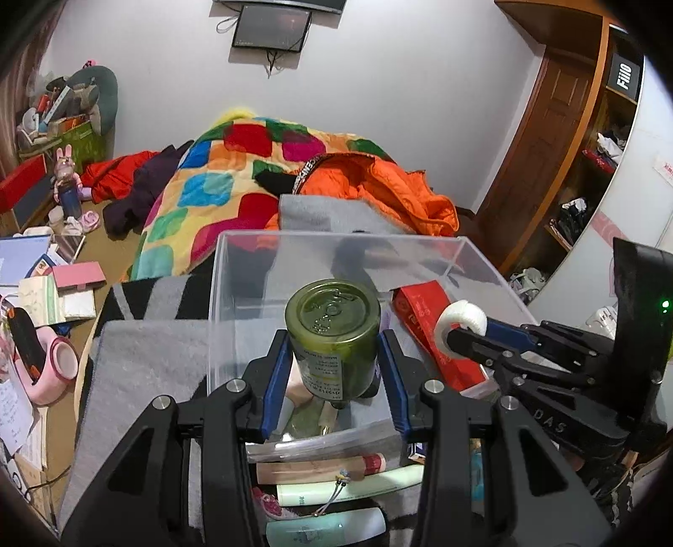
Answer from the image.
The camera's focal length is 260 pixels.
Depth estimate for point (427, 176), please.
78 inches
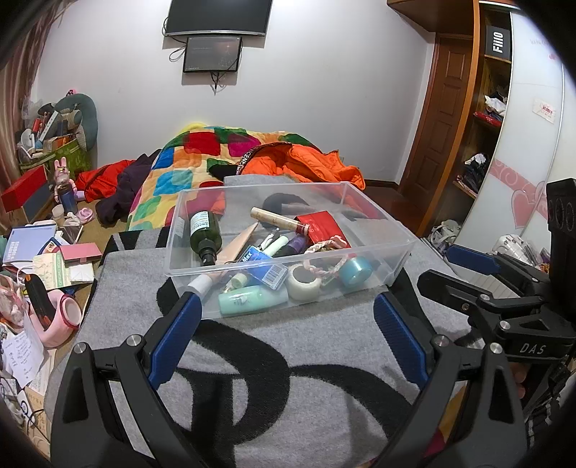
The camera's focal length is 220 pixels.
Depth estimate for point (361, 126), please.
74 inches
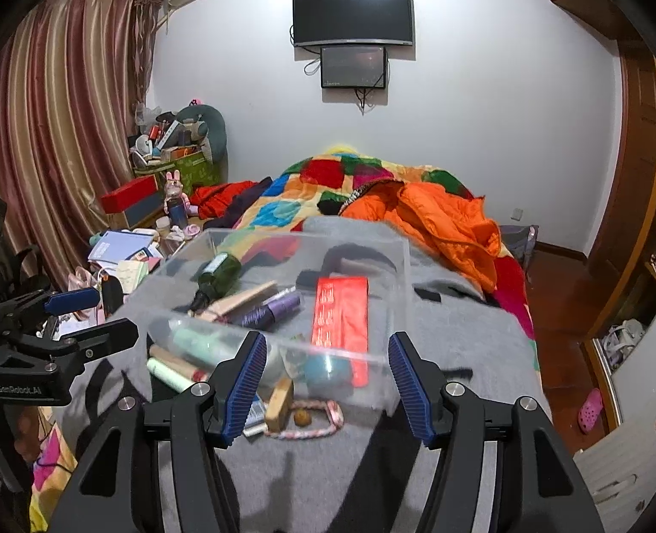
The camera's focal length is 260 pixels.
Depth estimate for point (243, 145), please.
70 inches
